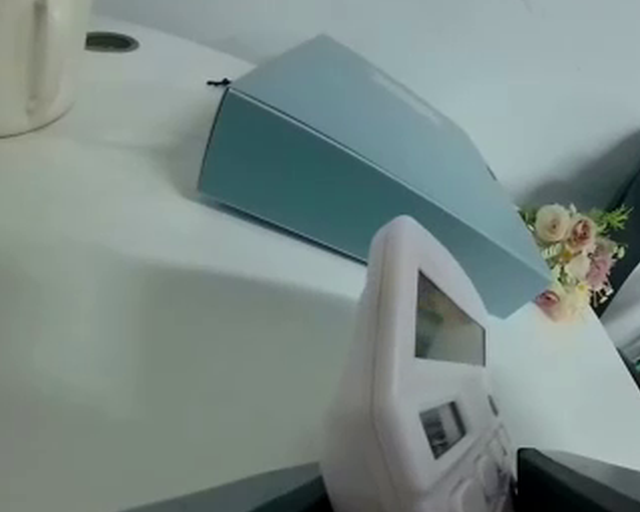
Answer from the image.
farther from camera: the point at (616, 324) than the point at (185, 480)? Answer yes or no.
Yes

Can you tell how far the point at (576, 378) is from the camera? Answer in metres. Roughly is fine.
0.21 meters

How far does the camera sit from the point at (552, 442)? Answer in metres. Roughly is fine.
0.14 meters

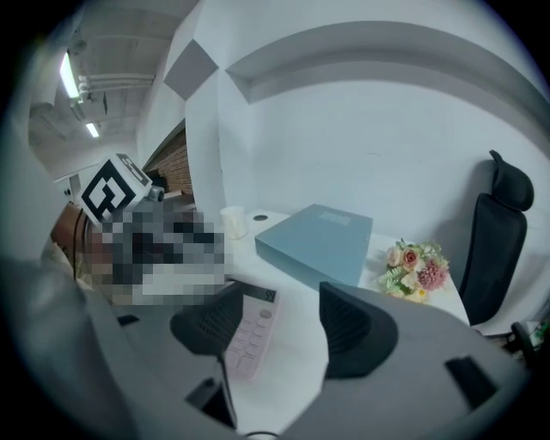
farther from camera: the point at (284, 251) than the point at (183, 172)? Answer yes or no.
No

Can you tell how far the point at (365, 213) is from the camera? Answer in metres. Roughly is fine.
0.48 meters

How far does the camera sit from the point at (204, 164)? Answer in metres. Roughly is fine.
0.61 meters

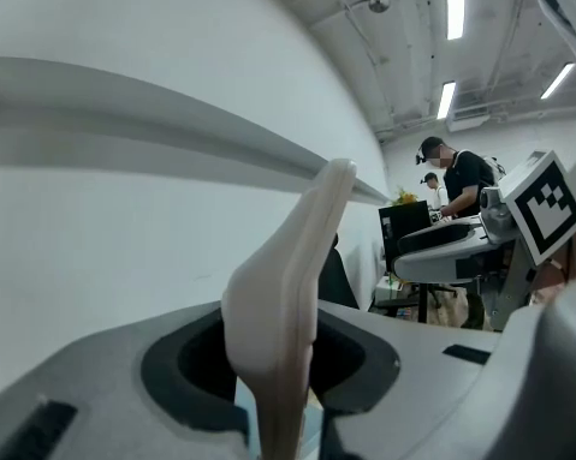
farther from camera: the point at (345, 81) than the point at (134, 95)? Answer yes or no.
Yes

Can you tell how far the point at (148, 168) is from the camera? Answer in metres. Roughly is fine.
0.37 meters

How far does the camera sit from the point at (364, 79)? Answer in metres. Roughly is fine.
2.14 meters

